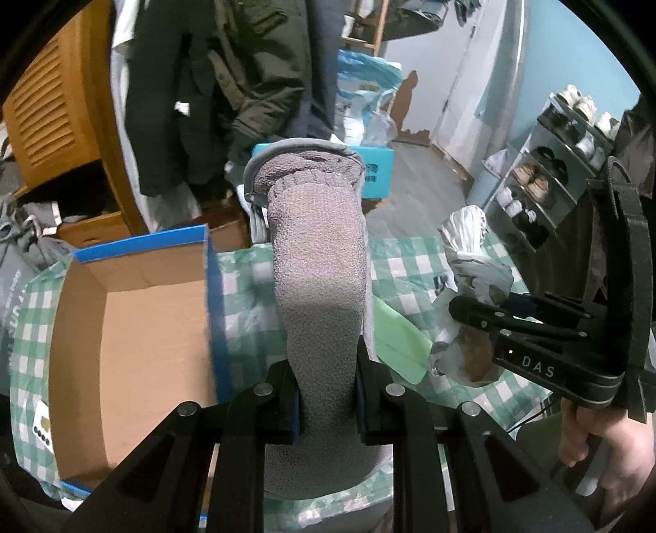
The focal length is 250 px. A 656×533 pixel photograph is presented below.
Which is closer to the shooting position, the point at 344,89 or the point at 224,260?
the point at 224,260

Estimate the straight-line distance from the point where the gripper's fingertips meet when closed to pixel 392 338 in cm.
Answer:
25.9

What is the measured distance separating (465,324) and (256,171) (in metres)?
0.180

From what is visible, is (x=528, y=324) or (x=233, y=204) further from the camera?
(x=233, y=204)

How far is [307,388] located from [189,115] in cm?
58.6

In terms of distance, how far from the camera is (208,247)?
0.858 feet

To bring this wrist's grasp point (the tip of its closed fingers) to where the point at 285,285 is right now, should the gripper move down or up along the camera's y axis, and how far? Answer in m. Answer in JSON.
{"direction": "up", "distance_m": 0.031}

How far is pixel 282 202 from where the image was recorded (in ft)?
0.360

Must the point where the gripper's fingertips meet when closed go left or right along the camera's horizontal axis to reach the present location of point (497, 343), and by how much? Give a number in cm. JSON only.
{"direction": "right", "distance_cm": 9.1}

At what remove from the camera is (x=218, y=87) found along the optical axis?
40.2cm

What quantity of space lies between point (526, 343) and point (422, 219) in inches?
44.80

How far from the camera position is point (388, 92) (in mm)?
435

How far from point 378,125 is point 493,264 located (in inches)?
21.16

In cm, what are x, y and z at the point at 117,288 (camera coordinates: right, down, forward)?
(-33.5, 2.0, 30.1)

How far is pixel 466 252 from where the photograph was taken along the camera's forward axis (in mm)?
176

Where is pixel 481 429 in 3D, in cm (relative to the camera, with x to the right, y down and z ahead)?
(4.5, 4.5, 5.3)

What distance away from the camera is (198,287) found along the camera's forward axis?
0.343 meters

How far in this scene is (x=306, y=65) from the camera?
1.168ft

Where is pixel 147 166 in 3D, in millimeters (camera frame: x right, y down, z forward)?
(-402, -246, 419)

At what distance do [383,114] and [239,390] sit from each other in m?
0.601

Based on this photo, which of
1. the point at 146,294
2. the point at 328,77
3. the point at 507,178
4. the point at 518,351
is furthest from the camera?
the point at 507,178

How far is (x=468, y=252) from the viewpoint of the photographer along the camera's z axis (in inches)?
6.92

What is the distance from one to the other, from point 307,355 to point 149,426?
0.306 m

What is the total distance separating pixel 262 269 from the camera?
359 mm

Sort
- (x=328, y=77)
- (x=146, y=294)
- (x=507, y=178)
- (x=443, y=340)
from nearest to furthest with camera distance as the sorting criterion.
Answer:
1. (x=443, y=340)
2. (x=146, y=294)
3. (x=328, y=77)
4. (x=507, y=178)

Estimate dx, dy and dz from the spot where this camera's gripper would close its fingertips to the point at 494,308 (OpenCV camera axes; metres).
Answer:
(0.115, -0.012, 0.012)

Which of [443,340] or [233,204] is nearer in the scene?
[443,340]
